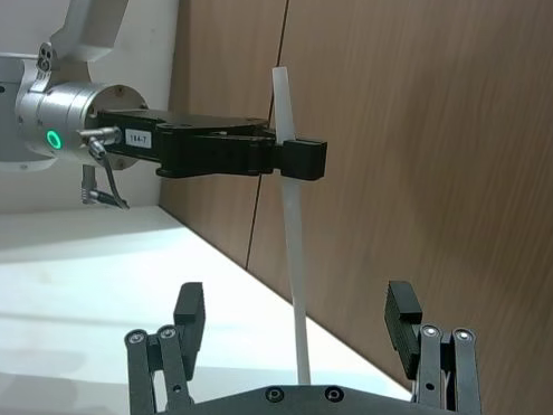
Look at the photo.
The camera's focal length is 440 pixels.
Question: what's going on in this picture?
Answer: a robot arm with a black gripper is holding a long thin white strip in front of a wood-grain panel, with another black gripper's fingers at the bottom of the view.

Question: Is the surface at [47, 76] at a shallower depth than the surface at [282, 168]? Yes or no?
Answer: no

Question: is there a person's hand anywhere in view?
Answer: no, no hands visible

Question: Would you say the surface at [267, 134] or the surface at [113, 204] is farther from the camera?
Answer: The surface at [113, 204] is the more distant one.

Question: camera to the straw located at [294, 258] distance pls
Answer: 0.241 m or so.

